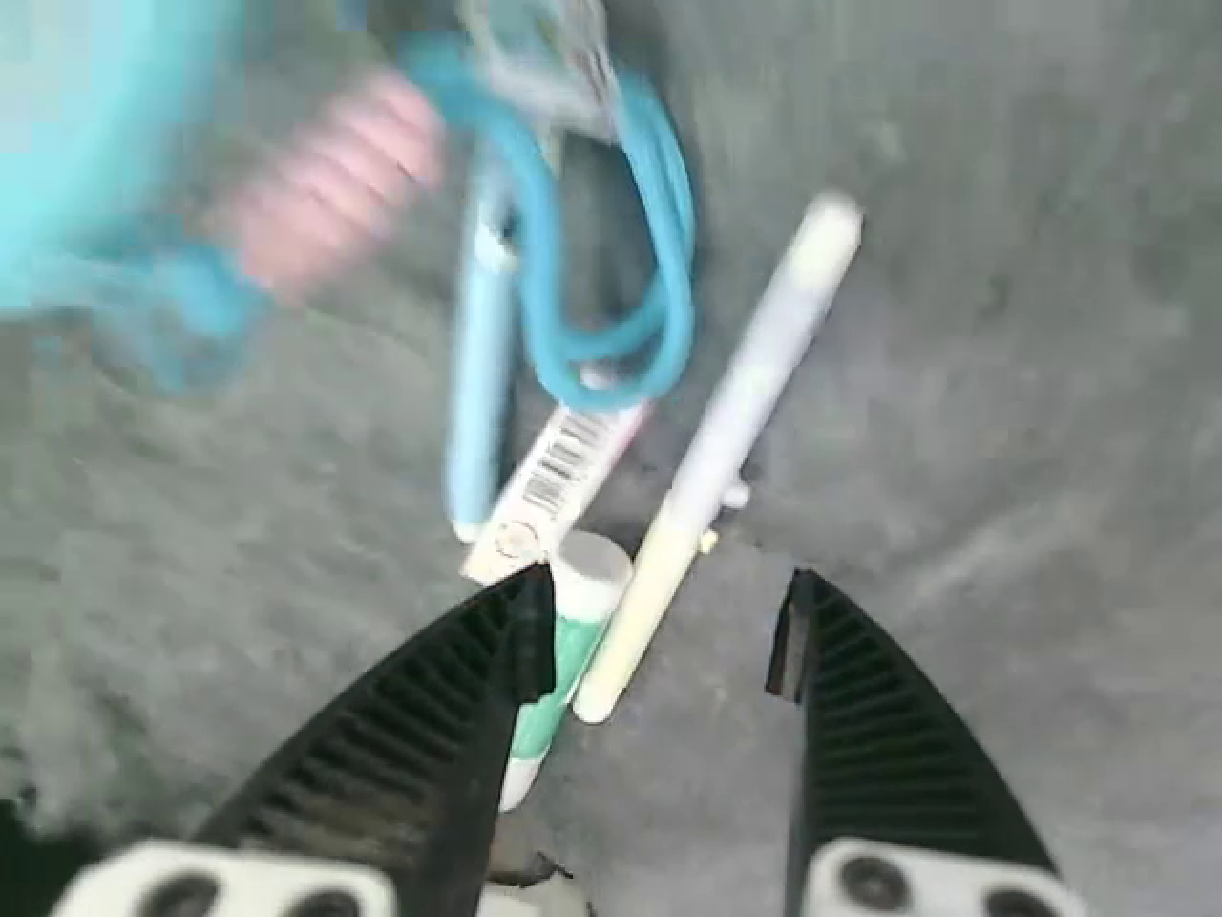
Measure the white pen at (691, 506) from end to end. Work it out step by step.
Physical size ≈ 13.9 cm
Edge pixels: (584, 718), (848, 199)
Apparent size = √((848 − 584)² + (718 − 199)²) = 582 px
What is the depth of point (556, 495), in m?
0.183
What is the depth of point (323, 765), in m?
0.090
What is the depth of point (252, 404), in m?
0.192
